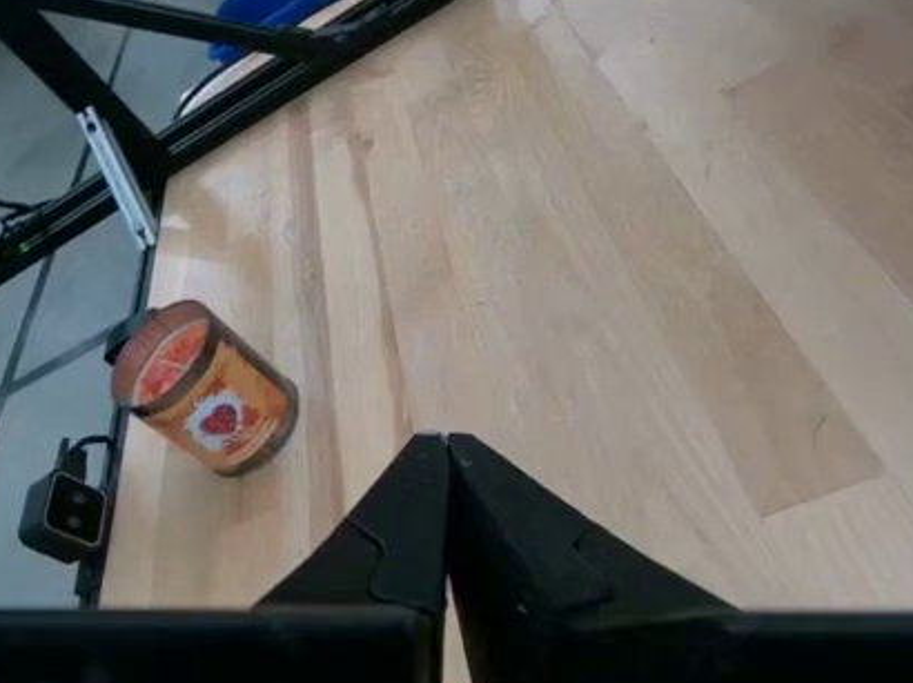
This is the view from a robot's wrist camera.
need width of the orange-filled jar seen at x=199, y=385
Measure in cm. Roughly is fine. 7 cm, roughly.
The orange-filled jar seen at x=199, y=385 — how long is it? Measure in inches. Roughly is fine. It comes to about 4 in.
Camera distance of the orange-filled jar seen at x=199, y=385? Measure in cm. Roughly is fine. The orange-filled jar seen at x=199, y=385 sits about 40 cm away.
